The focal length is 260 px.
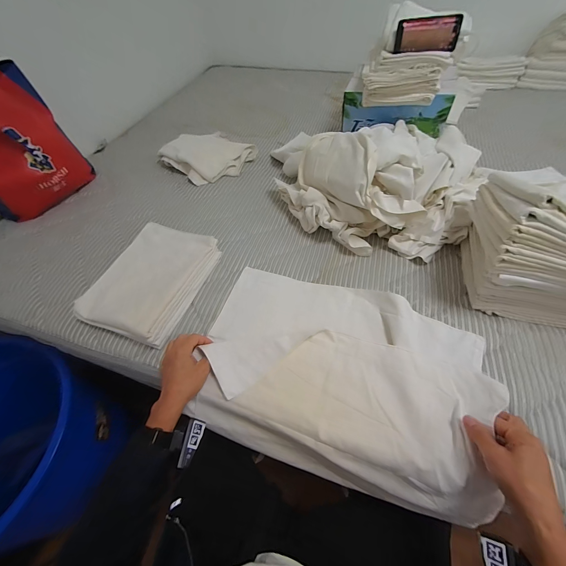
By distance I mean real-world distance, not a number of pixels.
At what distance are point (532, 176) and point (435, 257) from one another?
47.3 cm

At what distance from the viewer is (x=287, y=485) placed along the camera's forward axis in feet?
1.935

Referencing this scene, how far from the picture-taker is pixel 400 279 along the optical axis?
60.1cm

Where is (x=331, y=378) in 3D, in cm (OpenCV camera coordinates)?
(9.0, 17.7, 48.0)

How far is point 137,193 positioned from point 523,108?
1465 mm

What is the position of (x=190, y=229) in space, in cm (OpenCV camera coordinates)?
(-25.7, -14.9, 72.2)

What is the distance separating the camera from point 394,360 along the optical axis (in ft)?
1.585

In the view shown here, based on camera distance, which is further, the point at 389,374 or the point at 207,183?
the point at 207,183

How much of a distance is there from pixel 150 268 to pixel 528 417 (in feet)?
2.537

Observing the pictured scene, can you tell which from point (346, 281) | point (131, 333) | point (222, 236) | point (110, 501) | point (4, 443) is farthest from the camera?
point (4, 443)

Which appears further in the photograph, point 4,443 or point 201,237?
point 4,443

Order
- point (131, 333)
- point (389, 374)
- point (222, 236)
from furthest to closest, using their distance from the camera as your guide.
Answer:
point (222, 236), point (131, 333), point (389, 374)

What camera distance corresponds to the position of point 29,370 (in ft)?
2.902

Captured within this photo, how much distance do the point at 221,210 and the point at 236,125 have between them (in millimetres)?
571

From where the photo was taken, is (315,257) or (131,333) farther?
(315,257)

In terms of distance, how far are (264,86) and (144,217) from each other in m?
1.055

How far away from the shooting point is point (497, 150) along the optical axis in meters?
0.933

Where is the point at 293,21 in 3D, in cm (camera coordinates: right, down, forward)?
(5.6, -146.0, 145.2)

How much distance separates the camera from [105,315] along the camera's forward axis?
21.46 inches

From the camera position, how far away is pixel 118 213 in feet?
2.547

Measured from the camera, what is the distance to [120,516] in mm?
345

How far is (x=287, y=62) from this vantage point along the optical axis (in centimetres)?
158.5

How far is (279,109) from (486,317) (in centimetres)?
115.5
